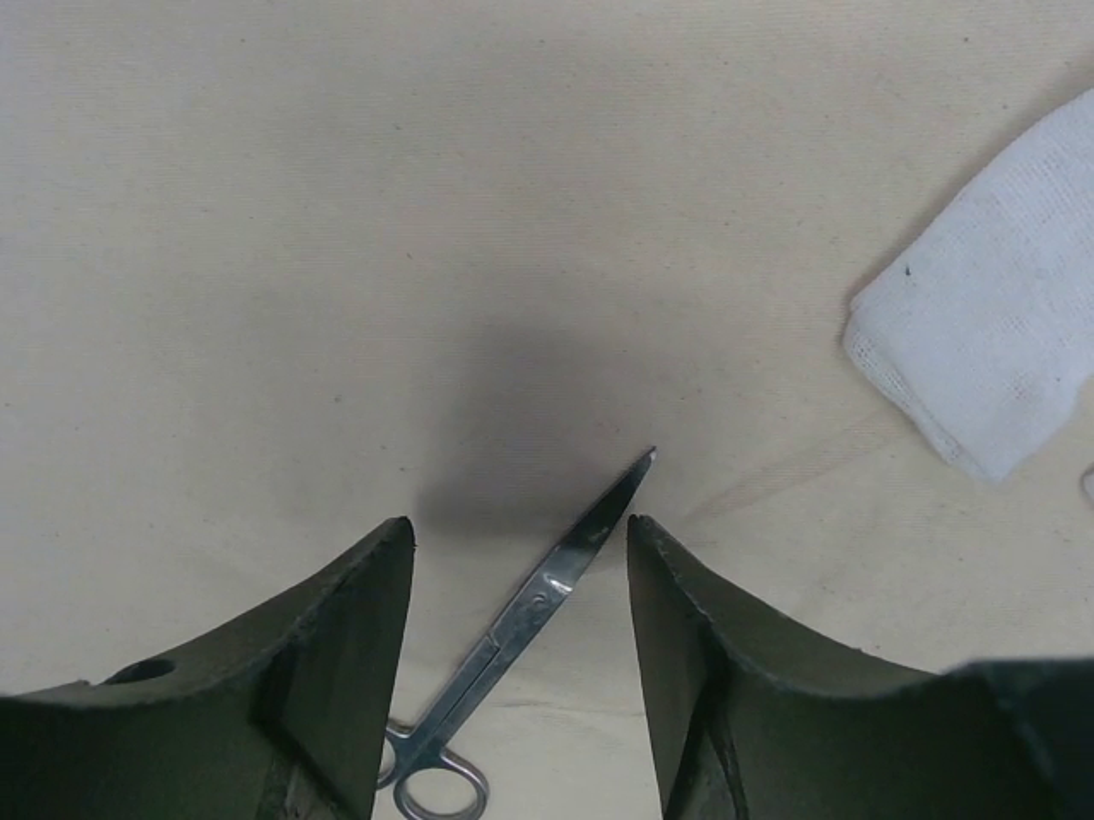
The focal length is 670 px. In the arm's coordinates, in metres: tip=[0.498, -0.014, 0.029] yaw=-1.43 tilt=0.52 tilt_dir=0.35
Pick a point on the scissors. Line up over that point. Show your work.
Scissors: pixel (419, 747)
Where the gripper would land: (526, 508)
Offset right in the image ≈ -0.031 m
Offset up in the image ≈ -0.076 m
Image right, in the arm's axes = (cos(yaw), sin(yaw)) = (cos(-1.43), sin(-1.43)) = (0.140, -0.990)
Image up, in the arm's axes = (-sin(yaw), cos(yaw)) = (0.990, 0.140)
Move = offset right · image right + offset up · image up = -0.031 · (0.140, -0.990) + (-0.076) · (0.990, 0.140) = (-0.080, 0.020) m
New position = tip + move = (0.498, -0.014) + (-0.080, 0.020) = (0.418, 0.006) m
Length of the move = √((-0.080)² + 0.020²) = 0.082 m
Lined up before the move (within 0.02 m)? 0.082 ≥ 0.02, so no
